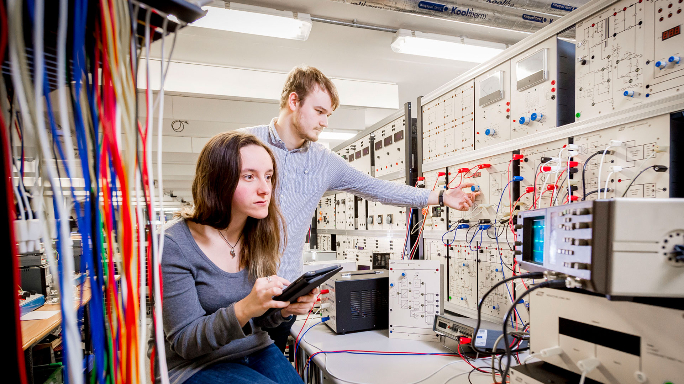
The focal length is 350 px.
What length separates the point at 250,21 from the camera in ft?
10.2

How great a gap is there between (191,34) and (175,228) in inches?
135

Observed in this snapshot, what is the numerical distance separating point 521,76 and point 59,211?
1.82m

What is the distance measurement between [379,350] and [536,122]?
1.24m

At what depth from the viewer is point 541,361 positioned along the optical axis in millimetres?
1027

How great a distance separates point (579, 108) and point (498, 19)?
2.43m

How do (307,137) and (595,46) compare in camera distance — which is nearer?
(595,46)

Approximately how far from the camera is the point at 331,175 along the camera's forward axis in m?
1.96

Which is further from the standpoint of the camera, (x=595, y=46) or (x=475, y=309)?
(x=475, y=309)

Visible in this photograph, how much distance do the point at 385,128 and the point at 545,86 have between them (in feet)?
5.00

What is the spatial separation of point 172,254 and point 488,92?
1.65m

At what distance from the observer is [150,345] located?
1.13 metres

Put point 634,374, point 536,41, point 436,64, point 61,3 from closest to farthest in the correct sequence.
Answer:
point 61,3, point 634,374, point 536,41, point 436,64

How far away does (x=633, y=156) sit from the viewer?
119 cm

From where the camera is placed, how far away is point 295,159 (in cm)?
186

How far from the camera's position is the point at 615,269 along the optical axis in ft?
2.34

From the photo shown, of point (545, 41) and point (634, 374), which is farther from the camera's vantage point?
point (545, 41)

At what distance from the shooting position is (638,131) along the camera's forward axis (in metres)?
1.18

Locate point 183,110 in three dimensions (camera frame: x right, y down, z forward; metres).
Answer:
(-2.26, -1.15, 4.97)

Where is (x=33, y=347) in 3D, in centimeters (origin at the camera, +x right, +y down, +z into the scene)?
(-240, 121, 272)

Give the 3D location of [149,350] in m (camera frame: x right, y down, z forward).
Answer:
(-0.66, 0.54, 1.19)

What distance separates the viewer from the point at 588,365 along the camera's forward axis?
85cm

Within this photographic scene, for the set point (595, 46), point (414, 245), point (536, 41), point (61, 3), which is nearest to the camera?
point (61, 3)
